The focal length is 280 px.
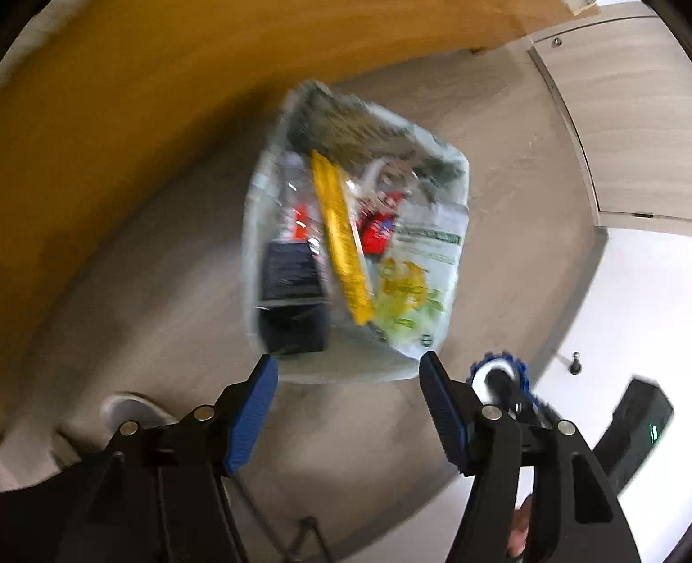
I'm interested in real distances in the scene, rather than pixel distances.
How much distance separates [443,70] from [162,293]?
77.1 cm

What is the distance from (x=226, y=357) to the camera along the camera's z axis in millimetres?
426

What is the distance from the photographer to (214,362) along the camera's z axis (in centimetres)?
41.8

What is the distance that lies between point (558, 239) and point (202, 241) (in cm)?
104.7

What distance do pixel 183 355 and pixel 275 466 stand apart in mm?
269

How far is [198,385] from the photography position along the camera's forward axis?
1.347 ft

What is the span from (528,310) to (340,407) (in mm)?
638

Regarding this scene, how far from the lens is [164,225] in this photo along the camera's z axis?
0.358 metres

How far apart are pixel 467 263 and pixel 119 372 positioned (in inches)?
29.29

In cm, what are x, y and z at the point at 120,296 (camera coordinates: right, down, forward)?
(-36.8, 2.2, 34.2)

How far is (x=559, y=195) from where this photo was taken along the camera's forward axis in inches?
29.58

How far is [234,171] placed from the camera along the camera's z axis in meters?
0.387

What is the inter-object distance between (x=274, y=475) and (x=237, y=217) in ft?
1.562

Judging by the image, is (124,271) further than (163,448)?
Yes

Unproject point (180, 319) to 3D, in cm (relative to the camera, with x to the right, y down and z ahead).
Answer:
(-26.8, 6.0, 38.9)

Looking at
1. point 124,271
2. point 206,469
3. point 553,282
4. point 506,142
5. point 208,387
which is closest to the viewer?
point 206,469

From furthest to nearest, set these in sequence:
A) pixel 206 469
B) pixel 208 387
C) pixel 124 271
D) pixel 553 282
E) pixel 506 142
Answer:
pixel 553 282 → pixel 506 142 → pixel 208 387 → pixel 124 271 → pixel 206 469

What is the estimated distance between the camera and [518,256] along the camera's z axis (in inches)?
26.08

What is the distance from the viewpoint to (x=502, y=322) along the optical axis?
0.663 metres

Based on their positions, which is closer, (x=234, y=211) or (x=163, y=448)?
(x=163, y=448)

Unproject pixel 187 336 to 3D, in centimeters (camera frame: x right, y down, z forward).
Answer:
(-26.0, 8.8, 39.6)

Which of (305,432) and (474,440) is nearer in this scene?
(474,440)

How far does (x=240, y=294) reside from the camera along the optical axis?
42.2 cm
